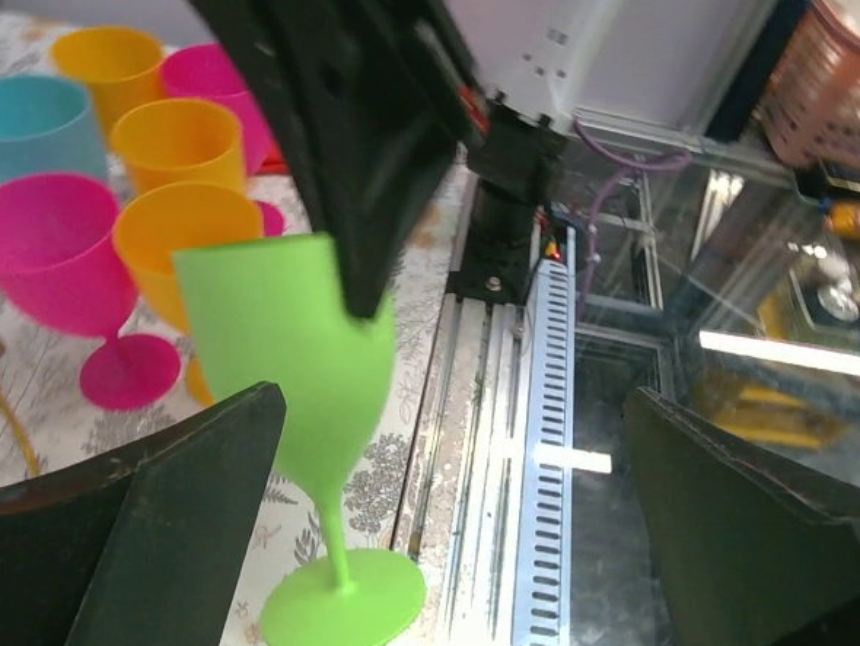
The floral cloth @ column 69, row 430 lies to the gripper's left.
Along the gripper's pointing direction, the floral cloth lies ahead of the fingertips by 12.7 cm.
